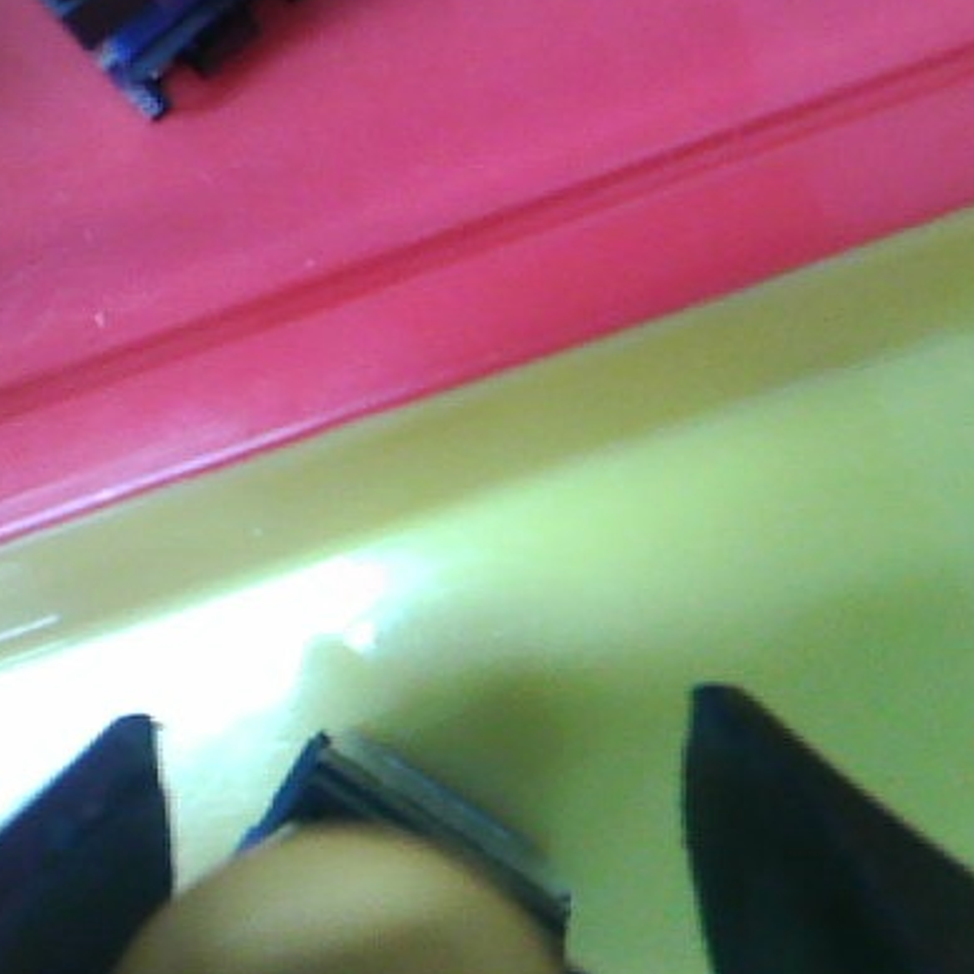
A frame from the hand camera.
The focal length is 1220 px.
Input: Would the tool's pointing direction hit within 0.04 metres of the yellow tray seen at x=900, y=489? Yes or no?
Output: no
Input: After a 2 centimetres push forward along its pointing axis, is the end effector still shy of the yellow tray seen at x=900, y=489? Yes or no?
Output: yes
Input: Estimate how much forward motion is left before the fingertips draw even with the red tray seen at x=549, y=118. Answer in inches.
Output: 3.3
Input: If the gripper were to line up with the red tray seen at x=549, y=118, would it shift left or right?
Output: right
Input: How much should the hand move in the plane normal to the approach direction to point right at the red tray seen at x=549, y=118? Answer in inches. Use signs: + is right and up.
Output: (0.7, 2.2)
